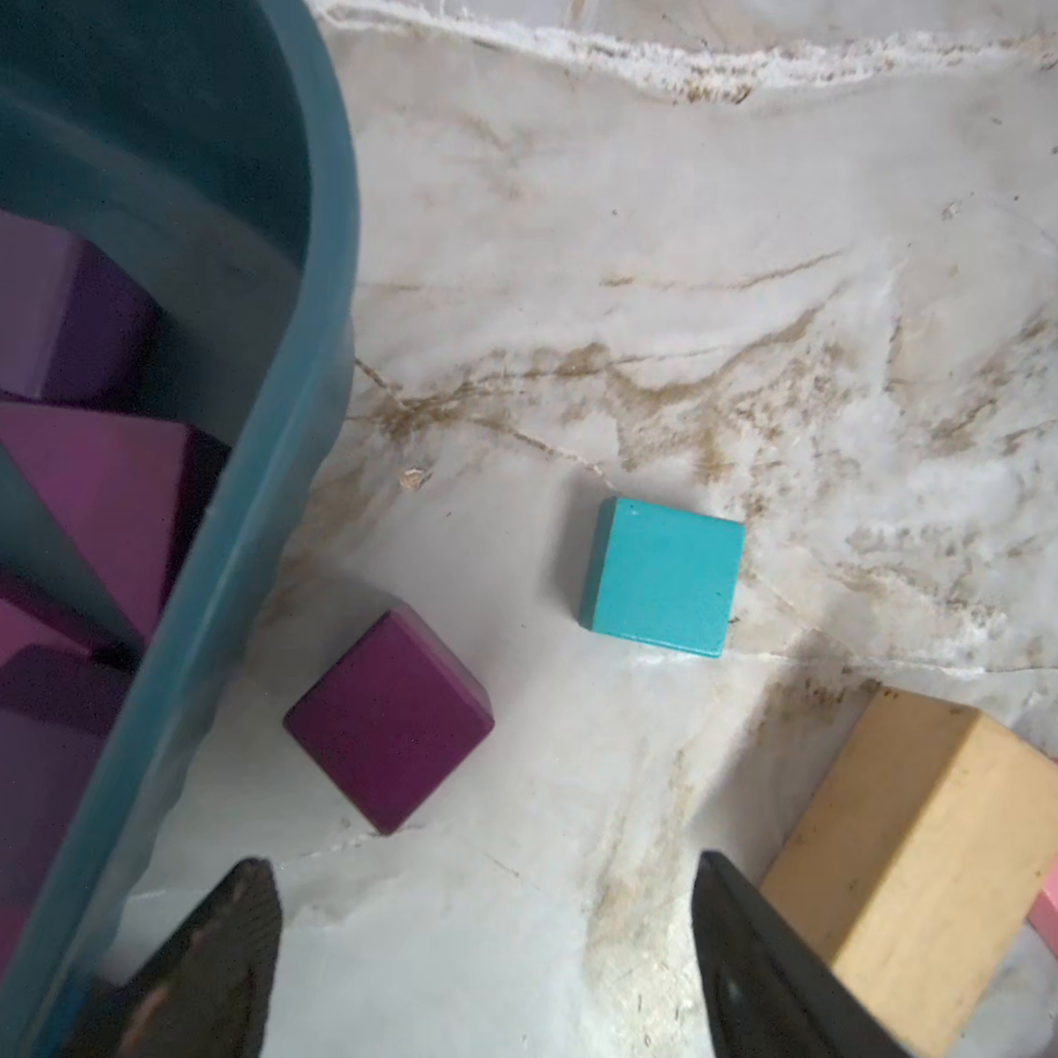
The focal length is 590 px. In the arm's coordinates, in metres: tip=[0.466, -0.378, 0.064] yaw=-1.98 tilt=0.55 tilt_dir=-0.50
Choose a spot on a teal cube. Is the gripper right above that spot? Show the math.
Teal cube: at (661, 579)
Going straight down, the gripper lands at: (477, 796)
Offset right in the image ≈ 0.040 m
Offset up in the image ≈ 0.046 m
Image right, in the arm's axes = (cos(yaw), sin(yaw)) = (cos(-1.98), sin(-1.98)) = (-0.398, -0.917)
Image up, in the arm's axes = (-sin(yaw), cos(yaw)) = (0.917, -0.398)
Move = offset right × image right + offset up × image up = 0.040 × (-0.398, -0.917) + 0.046 × (0.917, -0.398) = (0.026, -0.055) m
Goal = tip + move = (0.466, -0.378) + (0.026, -0.055) = (0.492, -0.433) m
Length of the move = √(0.026² + (-0.055)²) = 0.061 m
Lined up (within 0.02 m)? 0.061 ≥ 0.02, so no
